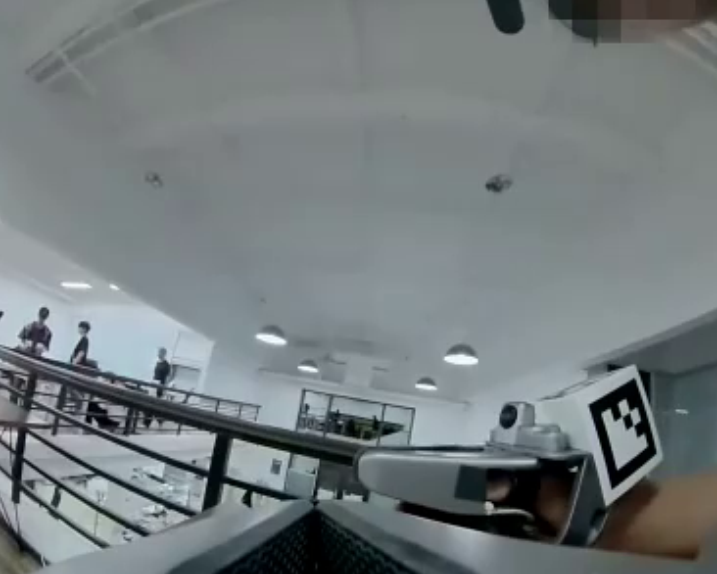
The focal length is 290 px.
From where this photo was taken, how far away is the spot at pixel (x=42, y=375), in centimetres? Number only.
101.4
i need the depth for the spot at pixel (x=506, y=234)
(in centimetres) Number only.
355.7
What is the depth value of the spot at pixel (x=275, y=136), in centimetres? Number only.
283.4
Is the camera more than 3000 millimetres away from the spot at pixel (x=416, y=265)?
yes
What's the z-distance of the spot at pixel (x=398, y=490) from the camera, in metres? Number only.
0.141
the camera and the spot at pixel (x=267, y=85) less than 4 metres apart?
yes
